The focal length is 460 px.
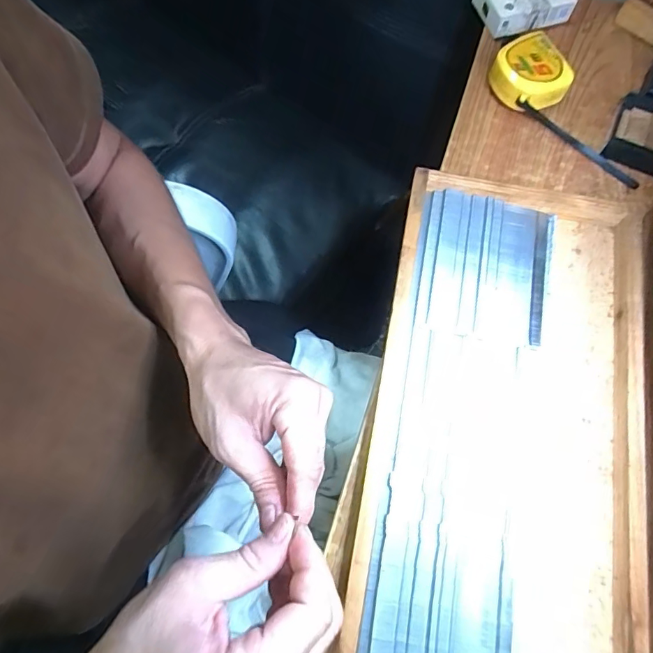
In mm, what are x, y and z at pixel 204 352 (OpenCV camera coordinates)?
(-80, 18, 311)

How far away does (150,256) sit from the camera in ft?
1.204

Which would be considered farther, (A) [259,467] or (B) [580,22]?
(B) [580,22]

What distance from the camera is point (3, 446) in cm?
24.3

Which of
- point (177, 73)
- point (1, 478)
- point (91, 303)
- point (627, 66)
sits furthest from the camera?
point (177, 73)

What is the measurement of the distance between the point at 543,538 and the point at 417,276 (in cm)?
22.0

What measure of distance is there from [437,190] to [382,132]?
68.7 cm

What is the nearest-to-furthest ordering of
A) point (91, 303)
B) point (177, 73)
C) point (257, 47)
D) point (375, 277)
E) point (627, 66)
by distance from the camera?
point (91, 303) < point (627, 66) < point (375, 277) < point (257, 47) < point (177, 73)

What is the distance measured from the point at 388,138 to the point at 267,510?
918mm

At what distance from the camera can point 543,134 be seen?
446mm

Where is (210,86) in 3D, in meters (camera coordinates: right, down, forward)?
(-0.292, -0.609, 1.239)

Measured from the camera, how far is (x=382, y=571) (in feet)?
1.015

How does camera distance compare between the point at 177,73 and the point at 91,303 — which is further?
the point at 177,73

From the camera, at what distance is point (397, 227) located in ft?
2.759

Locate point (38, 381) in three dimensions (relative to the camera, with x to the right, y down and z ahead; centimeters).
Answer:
(-15.4, 3.0, 25.8)

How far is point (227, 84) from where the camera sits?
1.211 metres

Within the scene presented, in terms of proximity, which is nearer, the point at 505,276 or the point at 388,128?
the point at 505,276

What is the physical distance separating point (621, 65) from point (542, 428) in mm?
403

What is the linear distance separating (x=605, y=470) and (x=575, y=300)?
0.462ft

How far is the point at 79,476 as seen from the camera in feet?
0.997

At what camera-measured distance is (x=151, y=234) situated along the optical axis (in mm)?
379

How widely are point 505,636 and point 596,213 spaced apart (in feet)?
1.140

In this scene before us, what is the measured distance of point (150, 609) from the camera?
215 millimetres
